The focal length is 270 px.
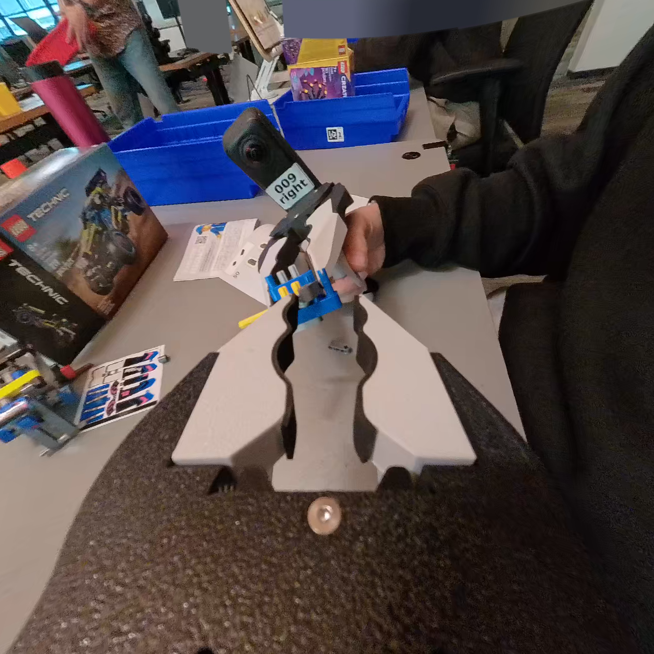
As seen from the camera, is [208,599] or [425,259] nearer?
[208,599]

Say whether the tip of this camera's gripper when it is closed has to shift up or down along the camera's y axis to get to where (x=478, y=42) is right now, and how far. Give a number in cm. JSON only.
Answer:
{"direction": "up", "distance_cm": 84.4}

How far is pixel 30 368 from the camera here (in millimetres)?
266

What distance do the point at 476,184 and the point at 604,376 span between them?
217mm

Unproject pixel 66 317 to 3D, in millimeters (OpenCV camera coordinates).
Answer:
(-291, -10, 307)

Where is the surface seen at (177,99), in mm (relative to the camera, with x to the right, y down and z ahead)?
(-1593, -2426, 2933)

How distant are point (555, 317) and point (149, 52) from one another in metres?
2.786

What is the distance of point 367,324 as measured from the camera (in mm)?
111

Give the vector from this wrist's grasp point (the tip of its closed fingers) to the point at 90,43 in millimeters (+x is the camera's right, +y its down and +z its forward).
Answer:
(-1457, -1729, 1535)

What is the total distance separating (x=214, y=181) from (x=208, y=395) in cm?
53.2

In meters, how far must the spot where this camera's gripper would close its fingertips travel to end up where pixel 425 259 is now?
0.210

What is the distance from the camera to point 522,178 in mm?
292

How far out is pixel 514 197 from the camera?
29.0cm

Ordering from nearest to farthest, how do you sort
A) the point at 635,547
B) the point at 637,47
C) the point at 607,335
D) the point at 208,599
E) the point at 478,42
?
the point at 208,599 → the point at 635,547 → the point at 607,335 → the point at 637,47 → the point at 478,42

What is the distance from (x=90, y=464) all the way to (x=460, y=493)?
1.024 ft

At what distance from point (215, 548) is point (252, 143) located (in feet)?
0.880

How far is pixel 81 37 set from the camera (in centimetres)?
161.3

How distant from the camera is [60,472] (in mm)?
241

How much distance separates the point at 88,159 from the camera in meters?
0.336

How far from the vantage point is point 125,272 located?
0.379 meters

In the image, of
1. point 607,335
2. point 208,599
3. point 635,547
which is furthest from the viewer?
point 607,335

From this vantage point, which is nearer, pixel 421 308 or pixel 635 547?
pixel 635 547

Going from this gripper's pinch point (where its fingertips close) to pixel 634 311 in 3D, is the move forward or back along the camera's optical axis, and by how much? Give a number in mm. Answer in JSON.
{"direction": "forward", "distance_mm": 25}

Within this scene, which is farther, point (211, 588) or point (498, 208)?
point (498, 208)

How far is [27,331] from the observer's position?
0.900ft

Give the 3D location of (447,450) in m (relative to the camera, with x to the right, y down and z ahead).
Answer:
(0.028, 0.029, 0.065)

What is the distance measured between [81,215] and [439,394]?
1.417 ft
